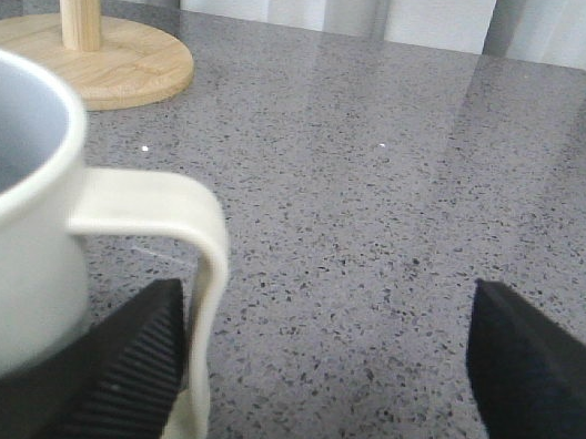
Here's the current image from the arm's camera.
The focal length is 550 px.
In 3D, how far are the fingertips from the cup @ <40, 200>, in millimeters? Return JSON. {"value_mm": 65}
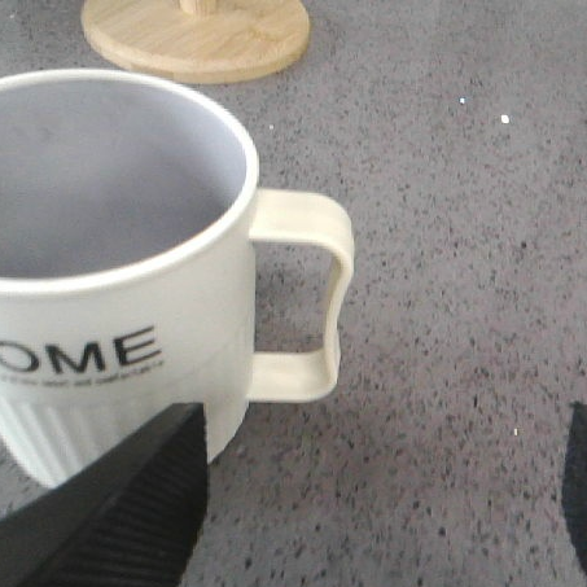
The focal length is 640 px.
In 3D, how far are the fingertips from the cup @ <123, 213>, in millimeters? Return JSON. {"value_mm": 136}
